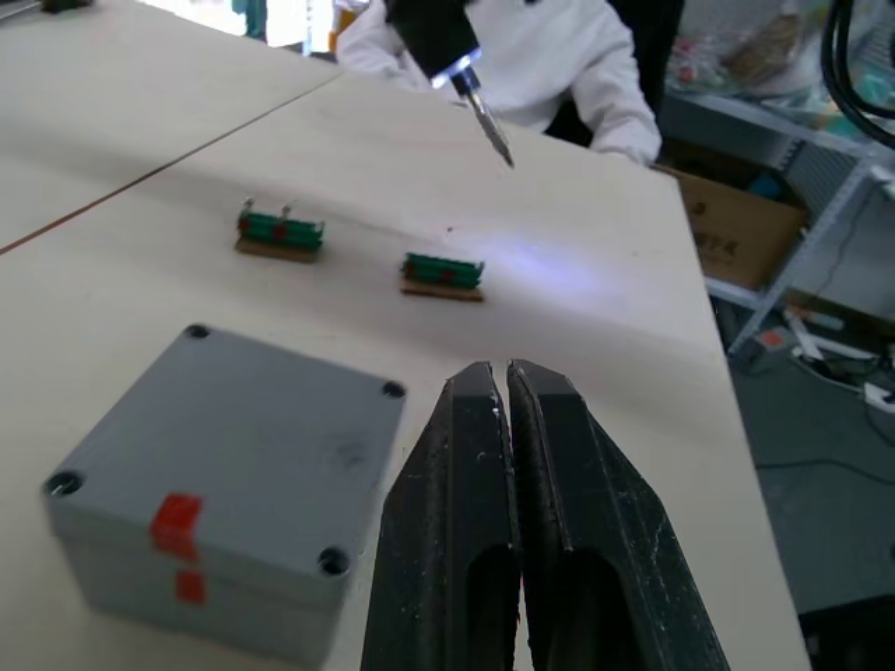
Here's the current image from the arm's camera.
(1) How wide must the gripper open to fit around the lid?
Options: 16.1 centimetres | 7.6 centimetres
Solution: 7.6 centimetres
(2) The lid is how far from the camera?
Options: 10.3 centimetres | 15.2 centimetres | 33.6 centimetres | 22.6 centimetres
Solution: 15.2 centimetres
